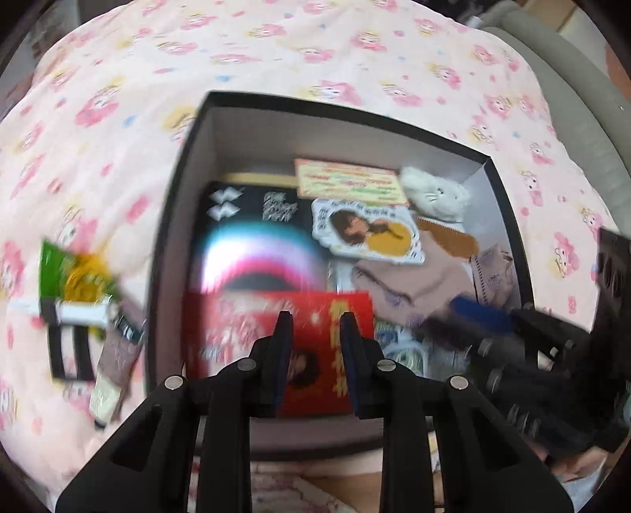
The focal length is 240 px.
**Question:** How far does the black Smart Devil package at (252, 220) lie from the point of view of this shot? Round it. Tell me briefly.
**Answer:** Approximately 18 cm.

**Question:** Tell me whether the girl sticker at (371, 233) is closer to the camera than the point at (421, 397). Reply YES or NO.
**Answer:** NO

**Question:** What's the depth of the red packet at (315, 335) in this frame? Round it. Answer in a sentence.
**Answer:** The red packet at (315, 335) sits about 17 cm away.

**Question:** Which would the camera see as farther away: the point at (202, 107) or the white plush cat at (433, 193)? Answer in a sentence.
**Answer:** The white plush cat at (433, 193) is farther.

**Question:** Work out how far the mauve cloth at (413, 287) is from the camera's viewpoint. Round it. Tell me briefly.
**Answer:** 18 cm or so.

**Question:** Which sits in front relative to the camera, the black box at (173, 205) or the point at (260, 196)? Tell me briefly.
**Answer:** The black box at (173, 205), it seems.

